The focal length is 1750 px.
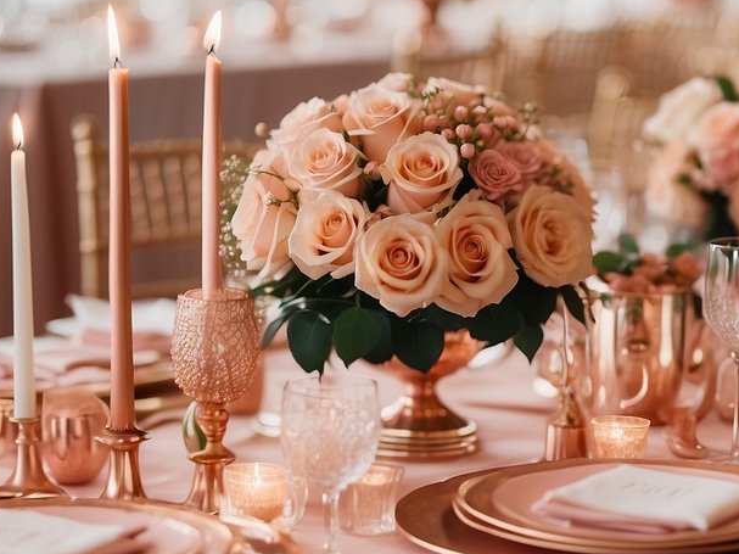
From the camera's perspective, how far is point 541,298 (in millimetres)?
1668

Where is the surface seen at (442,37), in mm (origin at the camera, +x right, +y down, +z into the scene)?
(245, -805, 5882)

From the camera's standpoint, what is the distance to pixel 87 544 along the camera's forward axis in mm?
1274

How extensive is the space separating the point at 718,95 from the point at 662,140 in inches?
3.9

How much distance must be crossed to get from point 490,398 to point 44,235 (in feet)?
7.39

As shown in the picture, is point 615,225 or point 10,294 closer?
point 615,225

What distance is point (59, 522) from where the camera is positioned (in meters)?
1.34

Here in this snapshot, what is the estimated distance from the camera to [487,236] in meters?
1.61

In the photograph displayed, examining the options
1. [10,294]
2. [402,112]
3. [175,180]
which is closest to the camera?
[402,112]

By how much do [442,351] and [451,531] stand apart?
29 centimetres

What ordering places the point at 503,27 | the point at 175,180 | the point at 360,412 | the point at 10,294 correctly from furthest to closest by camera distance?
the point at 503,27 → the point at 175,180 → the point at 10,294 → the point at 360,412

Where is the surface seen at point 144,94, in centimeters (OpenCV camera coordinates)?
(-58, -47, 454)

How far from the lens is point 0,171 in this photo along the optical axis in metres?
4.11

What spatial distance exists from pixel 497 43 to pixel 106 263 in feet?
7.37

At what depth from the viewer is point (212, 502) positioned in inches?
60.7

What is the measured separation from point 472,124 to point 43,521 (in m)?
0.59

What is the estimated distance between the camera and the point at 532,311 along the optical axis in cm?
166

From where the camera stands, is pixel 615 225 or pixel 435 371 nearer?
pixel 435 371

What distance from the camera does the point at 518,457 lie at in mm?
1753

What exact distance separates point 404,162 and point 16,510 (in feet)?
1.61

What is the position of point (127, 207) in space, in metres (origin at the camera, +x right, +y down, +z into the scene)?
(-0.20, -0.06, 1.47)

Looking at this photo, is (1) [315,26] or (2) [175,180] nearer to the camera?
(2) [175,180]

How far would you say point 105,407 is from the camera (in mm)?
1673
